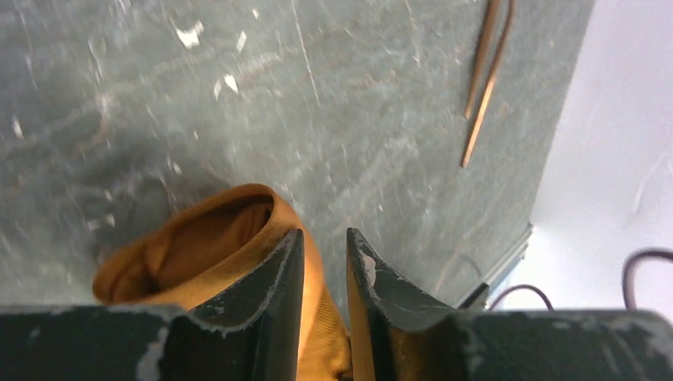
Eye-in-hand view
The camera is separated from the spot at pixel column 386, row 94 by 24.2 cm.
Straight-line distance, the spot at pixel column 86, row 112 to the spot at pixel column 386, row 94: 17.0 cm.
The spot at pixel column 520, row 36 lies at roughly 36.9 cm from the camera.
The spot at pixel column 225, row 197 has a depth from the camera of 16.1 cm.
Of the spot at pixel column 524, row 20 and the spot at pixel column 86, row 112, the one nearer the lens is the spot at pixel column 86, row 112.
Looking through the camera, the spot at pixel column 334, row 17 is about 18.8 cm away.
